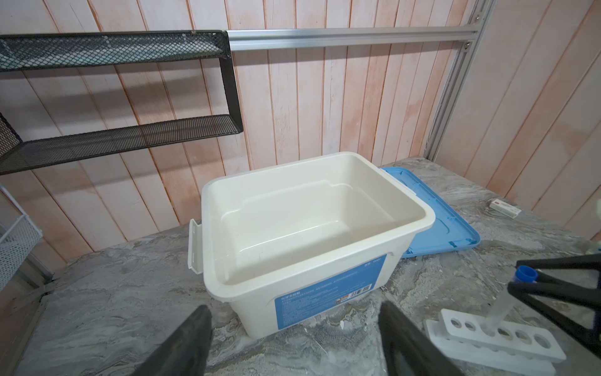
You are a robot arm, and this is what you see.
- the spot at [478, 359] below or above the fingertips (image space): below
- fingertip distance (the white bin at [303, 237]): 408 millimetres
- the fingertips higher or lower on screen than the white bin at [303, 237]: lower
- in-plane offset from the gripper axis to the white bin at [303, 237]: right 27 millimetres and down 222 millimetres
